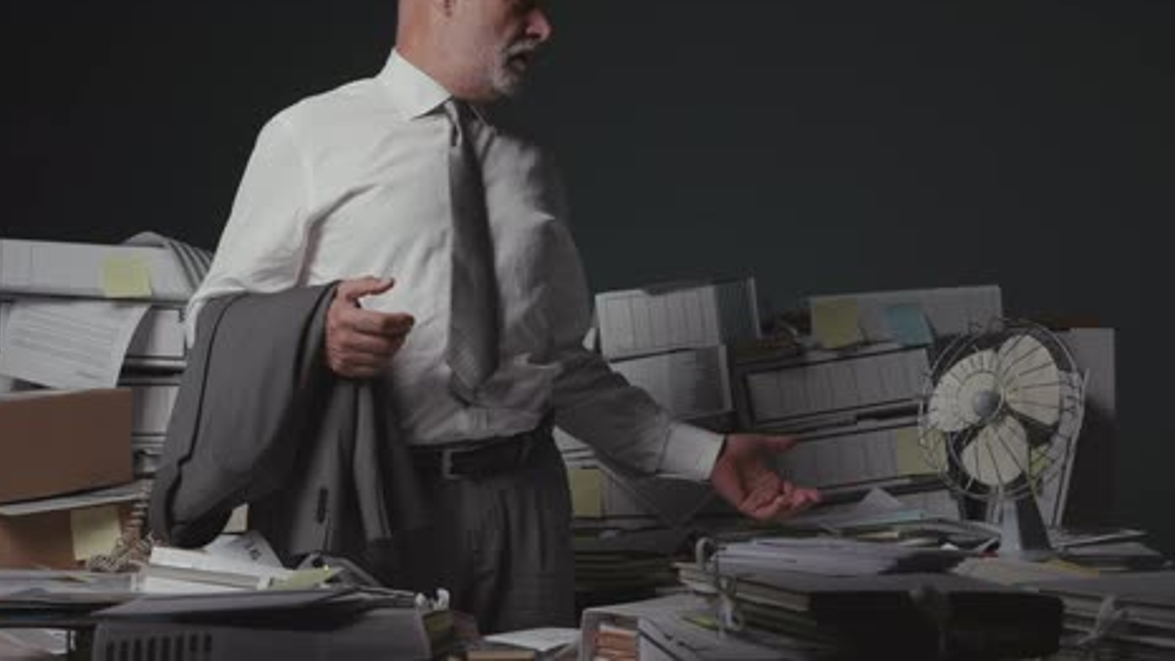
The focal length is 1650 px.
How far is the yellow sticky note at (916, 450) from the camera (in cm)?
299.0
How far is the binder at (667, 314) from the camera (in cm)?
314.6
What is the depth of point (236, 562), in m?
1.656
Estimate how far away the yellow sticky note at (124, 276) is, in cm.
294.3
